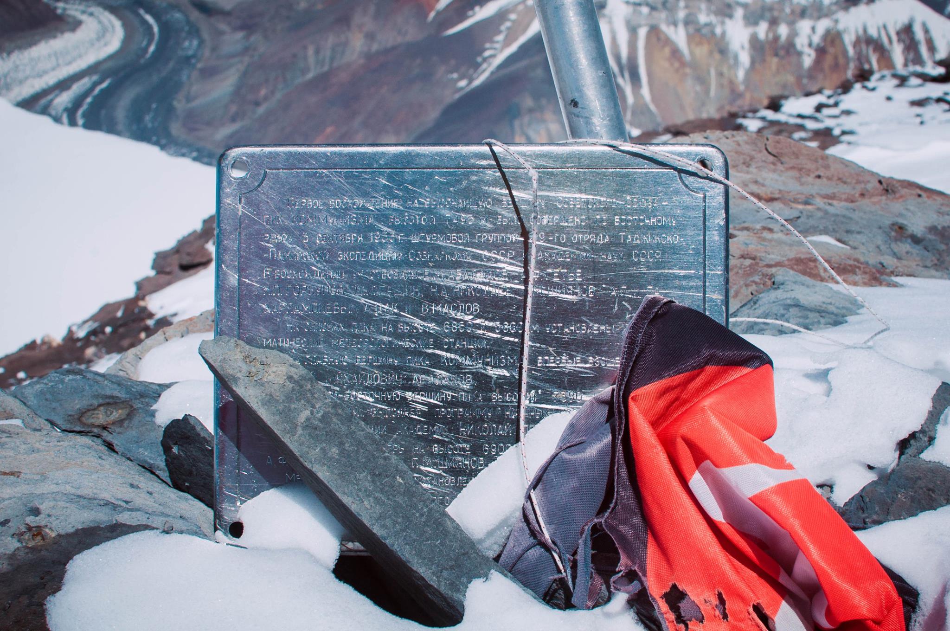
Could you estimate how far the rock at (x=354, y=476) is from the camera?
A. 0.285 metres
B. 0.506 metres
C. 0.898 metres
B
